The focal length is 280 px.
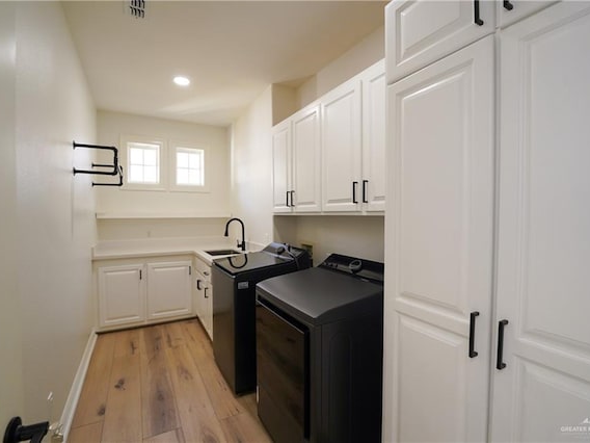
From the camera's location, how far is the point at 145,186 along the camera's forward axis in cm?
385

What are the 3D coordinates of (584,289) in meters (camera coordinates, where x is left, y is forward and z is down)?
(-0.70, 0.70, 0.17)

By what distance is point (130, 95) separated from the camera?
311 cm

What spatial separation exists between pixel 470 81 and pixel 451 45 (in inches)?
6.3

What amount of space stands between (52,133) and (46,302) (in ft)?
3.06

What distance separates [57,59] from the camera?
5.58 ft

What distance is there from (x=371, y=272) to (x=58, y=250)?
74.8 inches

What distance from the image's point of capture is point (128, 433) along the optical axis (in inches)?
68.1

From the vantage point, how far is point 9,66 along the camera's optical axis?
653 mm

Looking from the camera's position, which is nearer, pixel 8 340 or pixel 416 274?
pixel 8 340

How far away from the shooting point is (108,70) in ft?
8.43

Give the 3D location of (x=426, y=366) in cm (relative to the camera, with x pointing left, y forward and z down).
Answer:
(-49, 105, 54)

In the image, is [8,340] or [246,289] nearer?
[8,340]

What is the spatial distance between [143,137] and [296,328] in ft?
12.0

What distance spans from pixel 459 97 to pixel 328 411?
139 centimetres

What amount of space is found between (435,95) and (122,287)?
11.5 feet

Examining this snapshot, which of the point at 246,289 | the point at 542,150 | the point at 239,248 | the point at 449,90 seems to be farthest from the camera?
the point at 239,248

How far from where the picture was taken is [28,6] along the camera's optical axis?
1240 mm

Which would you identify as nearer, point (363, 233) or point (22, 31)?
point (22, 31)

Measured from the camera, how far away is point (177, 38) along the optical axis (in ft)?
6.95

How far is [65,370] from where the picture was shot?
5.80 ft

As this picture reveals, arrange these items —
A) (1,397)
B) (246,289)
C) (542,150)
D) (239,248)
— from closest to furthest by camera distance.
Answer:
(1,397)
(542,150)
(246,289)
(239,248)

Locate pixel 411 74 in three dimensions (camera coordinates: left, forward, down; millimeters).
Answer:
(-442, 1074, -557)
